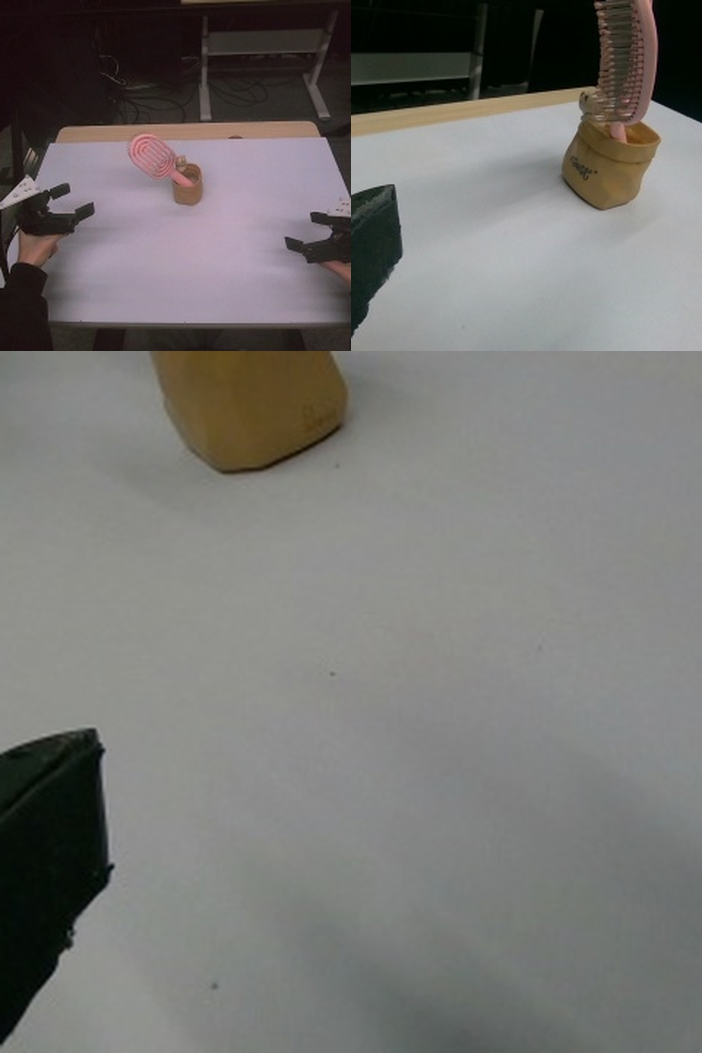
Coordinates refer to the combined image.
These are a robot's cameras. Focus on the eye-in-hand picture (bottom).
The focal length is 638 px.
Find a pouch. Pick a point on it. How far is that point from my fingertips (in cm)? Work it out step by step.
Where the fingertips would meet: pixel (399, 738), depth ~ 11.2 cm
Pouch: pixel (252, 405), depth ~ 27.0 cm
Ahead = object depth - fingertip depth = 27.0 - 11.2 = 15.8 cm
Right of the fingertips ~ -5.0 cm
Down from the fingertips ~ -13.3 cm
Distance = sqrt(ahead**2 + right**2 + down**2) = sqrt(15.8**2 + (-5.0)**2 + (-13.3)**2) = 21.2 cm
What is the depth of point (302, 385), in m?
0.28
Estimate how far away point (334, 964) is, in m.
0.15
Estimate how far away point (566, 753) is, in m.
0.17
